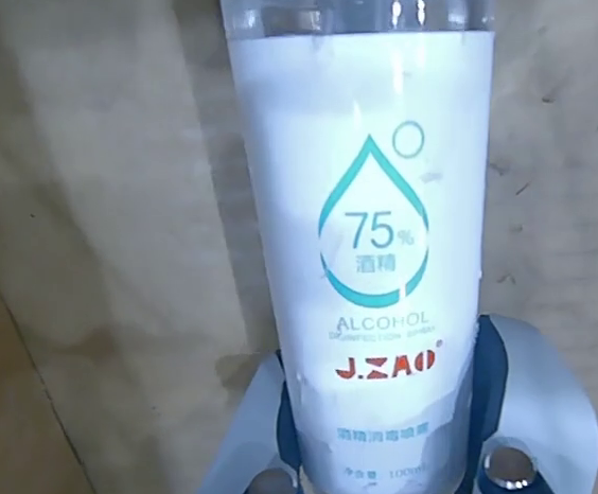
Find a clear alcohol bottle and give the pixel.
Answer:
(363, 197)

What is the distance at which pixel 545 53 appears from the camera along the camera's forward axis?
0.357 feet

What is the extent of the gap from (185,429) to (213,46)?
10.4 cm

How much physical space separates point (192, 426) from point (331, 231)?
10.0 cm

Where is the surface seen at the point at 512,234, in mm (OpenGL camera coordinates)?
(52, 3, -123)

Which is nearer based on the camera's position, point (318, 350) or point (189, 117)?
point (318, 350)

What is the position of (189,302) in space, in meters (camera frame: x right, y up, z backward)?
(-0.029, -0.016, -0.141)

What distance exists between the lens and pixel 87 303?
145mm

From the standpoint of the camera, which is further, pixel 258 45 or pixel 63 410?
pixel 63 410

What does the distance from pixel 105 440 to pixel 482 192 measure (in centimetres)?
13.3

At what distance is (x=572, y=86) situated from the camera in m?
0.110

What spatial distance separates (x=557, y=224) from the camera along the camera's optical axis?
0.120 m

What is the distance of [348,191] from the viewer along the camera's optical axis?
79 millimetres

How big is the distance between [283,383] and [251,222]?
4.2 centimetres

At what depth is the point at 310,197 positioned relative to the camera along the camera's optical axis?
0.082 metres

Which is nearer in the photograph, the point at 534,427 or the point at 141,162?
the point at 534,427

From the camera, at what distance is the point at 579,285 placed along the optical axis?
0.409 feet

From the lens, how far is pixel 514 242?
124mm
